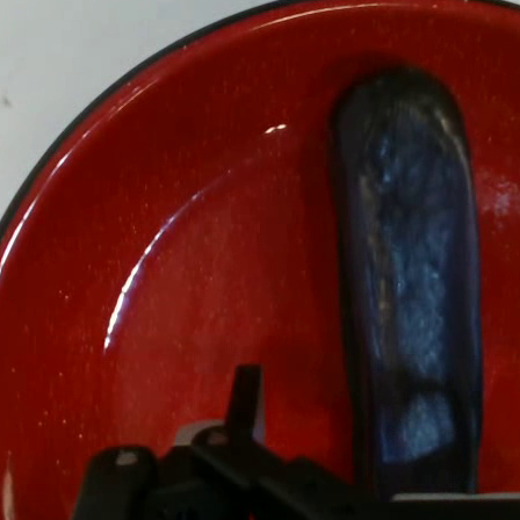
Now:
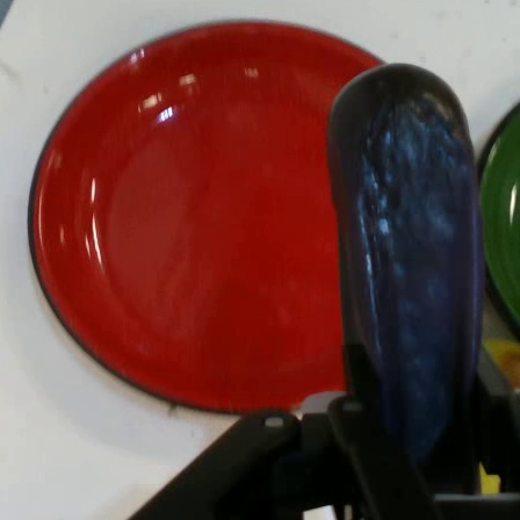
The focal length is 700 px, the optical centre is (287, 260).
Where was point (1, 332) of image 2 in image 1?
out of view
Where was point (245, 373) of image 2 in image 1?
out of view
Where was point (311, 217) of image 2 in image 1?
[502, 394]
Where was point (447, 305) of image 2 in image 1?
moved
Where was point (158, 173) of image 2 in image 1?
[209, 288]
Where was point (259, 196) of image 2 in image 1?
hidden
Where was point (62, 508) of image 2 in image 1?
out of view
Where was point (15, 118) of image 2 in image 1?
out of view
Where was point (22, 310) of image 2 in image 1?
out of view
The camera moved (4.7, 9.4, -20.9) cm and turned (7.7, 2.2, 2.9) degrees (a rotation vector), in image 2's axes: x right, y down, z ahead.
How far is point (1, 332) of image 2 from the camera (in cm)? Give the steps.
Match in image 1: out of view, so can't triangulate
Depth: about 39.9 cm
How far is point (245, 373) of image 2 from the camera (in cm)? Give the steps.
Match in image 1: out of view, so can't triangulate
Depth: about 38.6 cm
